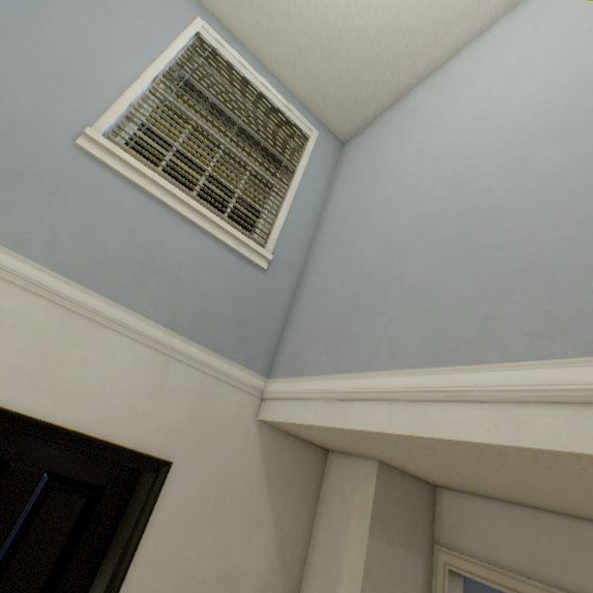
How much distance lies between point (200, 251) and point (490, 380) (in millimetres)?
1637

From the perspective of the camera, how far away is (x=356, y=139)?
3.08 meters

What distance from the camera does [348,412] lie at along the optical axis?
149cm

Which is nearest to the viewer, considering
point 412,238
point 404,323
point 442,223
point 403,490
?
point 404,323

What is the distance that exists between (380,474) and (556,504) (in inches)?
31.4

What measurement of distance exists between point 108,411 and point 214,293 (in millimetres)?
834

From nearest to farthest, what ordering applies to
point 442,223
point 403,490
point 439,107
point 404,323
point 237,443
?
1. point 404,323
2. point 442,223
3. point 237,443
4. point 403,490
5. point 439,107

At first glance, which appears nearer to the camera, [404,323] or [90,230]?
[404,323]

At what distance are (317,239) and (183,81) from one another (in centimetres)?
148

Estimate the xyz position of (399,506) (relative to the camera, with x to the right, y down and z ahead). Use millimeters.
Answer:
(599, 1221, 2003)

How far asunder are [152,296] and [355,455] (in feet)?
5.10

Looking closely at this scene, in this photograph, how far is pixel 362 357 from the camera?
1.59m

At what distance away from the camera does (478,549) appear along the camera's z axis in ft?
6.31

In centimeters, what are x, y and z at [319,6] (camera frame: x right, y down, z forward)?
(16, -213, 236)

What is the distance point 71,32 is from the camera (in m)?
1.84

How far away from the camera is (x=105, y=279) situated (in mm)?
1669

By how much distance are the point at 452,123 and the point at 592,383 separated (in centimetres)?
168

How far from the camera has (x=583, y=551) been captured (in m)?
1.63

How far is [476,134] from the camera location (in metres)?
1.77

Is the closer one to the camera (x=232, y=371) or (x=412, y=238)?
(x=412, y=238)

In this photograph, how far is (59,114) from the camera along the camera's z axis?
5.59 feet

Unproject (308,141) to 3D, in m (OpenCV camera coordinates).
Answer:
(0.11, -1.41, 2.94)

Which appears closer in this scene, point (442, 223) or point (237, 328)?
point (442, 223)
